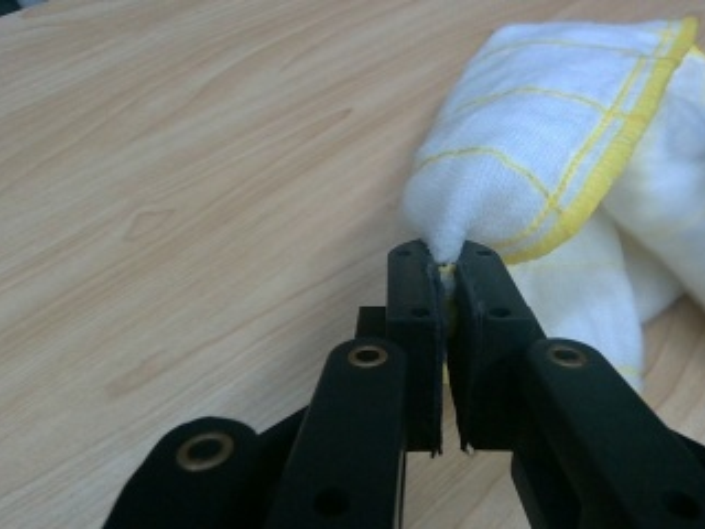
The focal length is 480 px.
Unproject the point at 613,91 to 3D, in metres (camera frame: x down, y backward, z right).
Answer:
(-0.049, -0.128, 0.073)

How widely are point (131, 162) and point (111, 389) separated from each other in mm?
104

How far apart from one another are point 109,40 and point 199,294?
17.9cm

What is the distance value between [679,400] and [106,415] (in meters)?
0.182

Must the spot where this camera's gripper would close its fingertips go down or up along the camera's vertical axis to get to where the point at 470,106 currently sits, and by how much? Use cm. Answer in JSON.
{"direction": "up", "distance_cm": 5.7}

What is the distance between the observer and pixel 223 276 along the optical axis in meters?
0.183

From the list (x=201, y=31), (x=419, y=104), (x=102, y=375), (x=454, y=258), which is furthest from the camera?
(x=201, y=31)

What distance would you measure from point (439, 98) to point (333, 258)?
103mm

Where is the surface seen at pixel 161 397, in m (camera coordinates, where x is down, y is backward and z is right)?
(0.043, -0.160, -0.061)

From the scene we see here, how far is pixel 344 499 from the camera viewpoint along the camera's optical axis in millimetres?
50

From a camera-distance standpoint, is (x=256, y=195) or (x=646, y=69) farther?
(x=256, y=195)

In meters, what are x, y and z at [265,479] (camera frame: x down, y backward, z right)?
(0.027, -0.062, -0.011)

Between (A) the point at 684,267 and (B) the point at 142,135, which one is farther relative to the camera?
(B) the point at 142,135

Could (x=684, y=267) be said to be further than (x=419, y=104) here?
No

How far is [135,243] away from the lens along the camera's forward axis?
19.4 centimetres

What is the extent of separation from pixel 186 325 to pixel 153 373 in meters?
0.019

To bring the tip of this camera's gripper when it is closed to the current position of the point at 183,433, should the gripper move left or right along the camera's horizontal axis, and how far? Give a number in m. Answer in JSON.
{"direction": "left", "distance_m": 0.041}

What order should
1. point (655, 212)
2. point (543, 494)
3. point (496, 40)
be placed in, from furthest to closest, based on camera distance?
1. point (496, 40)
2. point (655, 212)
3. point (543, 494)

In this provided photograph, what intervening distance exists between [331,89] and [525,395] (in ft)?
0.663

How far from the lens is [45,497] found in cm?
14.7

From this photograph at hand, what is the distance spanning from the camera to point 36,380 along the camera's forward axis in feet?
0.547

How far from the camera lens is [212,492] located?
0.054 metres

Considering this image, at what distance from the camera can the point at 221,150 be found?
0.719 feet

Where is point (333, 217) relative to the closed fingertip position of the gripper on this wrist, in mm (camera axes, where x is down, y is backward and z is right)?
(-27, -82, -27)

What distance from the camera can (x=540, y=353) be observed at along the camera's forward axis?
70 millimetres

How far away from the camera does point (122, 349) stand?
0.170 m

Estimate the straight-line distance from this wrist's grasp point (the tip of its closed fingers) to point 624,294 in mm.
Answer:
63
